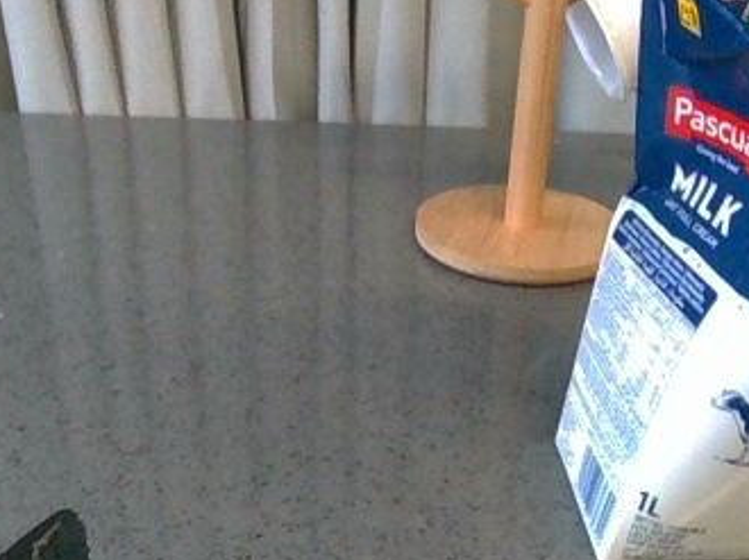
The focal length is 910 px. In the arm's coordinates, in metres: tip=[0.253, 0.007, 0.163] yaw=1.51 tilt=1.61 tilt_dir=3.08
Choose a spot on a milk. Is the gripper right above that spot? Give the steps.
Milk: pixel (716, 286)
Where the gripper would land: below the picture
Offset right in the picture: about 0.092 m
Offset up in the picture: about 0.158 m
Picture right, in the arm's axes = (cos(yaw), sin(yaw)) = (cos(1.51), sin(1.51)) = (0.061, 0.998)
Picture up, in the arm's axes = (-sin(yaw), cos(yaw)) = (-0.998, 0.061)
Move = offset right * picture right + offset up * picture up = 0.092 * (0.061, 0.998) + 0.158 * (-0.998, 0.061) = (-0.152, 0.101) m
New position = tip + move = (0.253, 0.007) + (-0.152, 0.101) = (0.101, 0.108) m
Length of the move = sqrt((-0.152)^2 + 0.101^2) = 0.182 m
Lined up (within 0.02 m)? 0.182 >= 0.02, so no
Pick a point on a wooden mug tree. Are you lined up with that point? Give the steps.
Wooden mug tree: pixel (539, 48)
Where the gripper would land: below the picture
Offset right in the picture: about 0.080 m
Offset up in the picture: about 0.412 m
Picture right, in the arm's axes = (cos(yaw), sin(yaw)) = (cos(1.51), sin(1.51)) = (0.061, 0.998)
Picture up, in the arm's axes = (-sin(yaw), cos(yaw)) = (-0.998, 0.061)
Move = offset right * picture right + offset up * picture up = 0.080 * (0.061, 0.998) + 0.412 * (-0.998, 0.061) = (-0.406, 0.105) m
New position = tip + move = (0.253, 0.007) + (-0.406, 0.105) = (-0.153, 0.112) m
Length of the move = sqrt((-0.406)^2 + 0.105^2) = 0.419 m
Lined up (within 0.02 m)? 0.419 >= 0.02, so no
